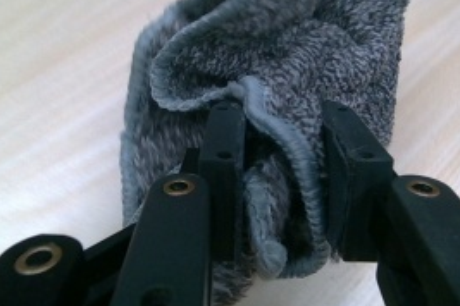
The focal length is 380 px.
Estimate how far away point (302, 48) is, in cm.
11.3
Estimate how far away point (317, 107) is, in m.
0.107
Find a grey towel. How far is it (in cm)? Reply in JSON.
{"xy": [279, 40], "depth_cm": 11.5}
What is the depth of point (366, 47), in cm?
11.4
